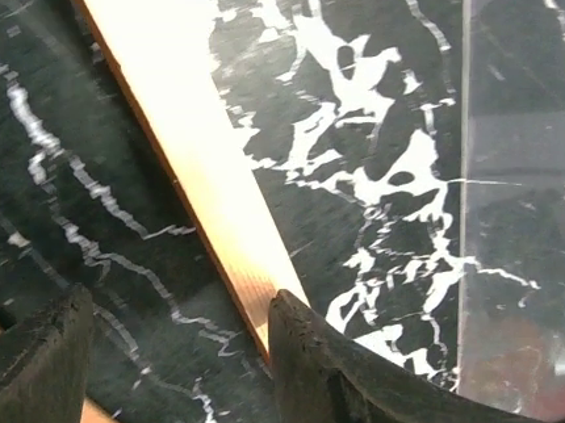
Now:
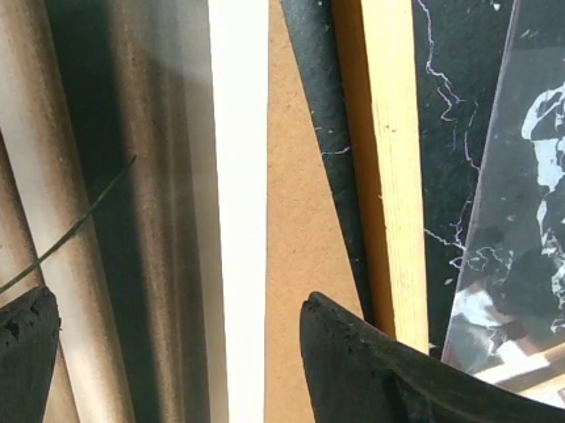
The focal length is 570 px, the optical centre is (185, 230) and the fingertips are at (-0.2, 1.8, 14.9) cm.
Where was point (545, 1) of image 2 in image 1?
[290, 223]
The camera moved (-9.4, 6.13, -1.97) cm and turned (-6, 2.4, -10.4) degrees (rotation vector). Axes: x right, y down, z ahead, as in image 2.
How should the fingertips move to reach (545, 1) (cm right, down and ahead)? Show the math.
In image 1: (290, 223)
Lens distortion: small
With the camera's turn undone = (290, 223) rotated by (6, -2.4, 10.4) degrees = (271, 181)
Disparity in x = 271 − 545 = -274 px
Pixels from centre = 271 − 185 = 86 px
Depth = (focal length × move right − pixels from centre × move ahead) / disparity = (570 × (-9.4) − 86 × (-1.97)) / (-274) = (-5358 − (-169.42)) / (-274) = -5188.58 / (-274) = 18.9 cm
Right of the camera ≈ 12.1 cm
Down from the camera ≈ -7.7 cm
Offset = (right, down, depth) − fingertips = (12.1, -7.7, 18.9) − (-0.2, 1.8, 14.9) = (12.3, -9.5, 4.0) cm
Would closing now pinch that exact spot? no
